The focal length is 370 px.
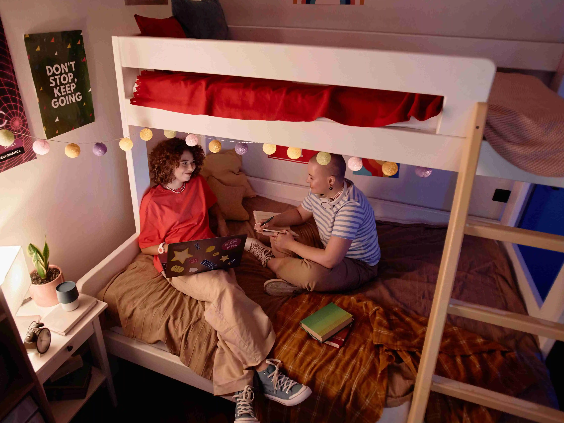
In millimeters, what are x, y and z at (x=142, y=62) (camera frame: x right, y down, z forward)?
(-605, -645, 1524)

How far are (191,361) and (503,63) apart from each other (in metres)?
2.32

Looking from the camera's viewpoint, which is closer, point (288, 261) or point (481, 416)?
point (481, 416)

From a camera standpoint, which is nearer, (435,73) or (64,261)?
(435,73)

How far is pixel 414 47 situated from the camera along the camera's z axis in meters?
2.35

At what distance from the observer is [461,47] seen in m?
2.26

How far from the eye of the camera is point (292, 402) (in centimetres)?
153

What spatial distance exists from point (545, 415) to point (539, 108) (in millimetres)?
1033

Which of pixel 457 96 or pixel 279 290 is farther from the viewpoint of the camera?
pixel 279 290

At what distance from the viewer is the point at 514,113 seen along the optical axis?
1237mm

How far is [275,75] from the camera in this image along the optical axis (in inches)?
53.1

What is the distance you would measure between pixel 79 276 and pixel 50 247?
0.32 metres

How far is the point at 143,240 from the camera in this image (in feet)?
6.64

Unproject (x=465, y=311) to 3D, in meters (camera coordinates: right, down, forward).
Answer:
(0.62, 0.34, 1.35)

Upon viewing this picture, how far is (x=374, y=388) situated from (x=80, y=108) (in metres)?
1.85

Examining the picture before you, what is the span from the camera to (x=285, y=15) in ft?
8.27

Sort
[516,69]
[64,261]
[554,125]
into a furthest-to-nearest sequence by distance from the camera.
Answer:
[516,69] > [64,261] > [554,125]

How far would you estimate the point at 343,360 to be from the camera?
62.9 inches

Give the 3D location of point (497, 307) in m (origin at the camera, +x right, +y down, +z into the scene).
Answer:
(1.07, 0.47, 1.99)

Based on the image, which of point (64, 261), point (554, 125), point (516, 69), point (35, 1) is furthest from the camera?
point (516, 69)

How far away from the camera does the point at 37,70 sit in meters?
1.49

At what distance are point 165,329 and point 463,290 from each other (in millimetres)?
1508

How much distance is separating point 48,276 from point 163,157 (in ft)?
2.54
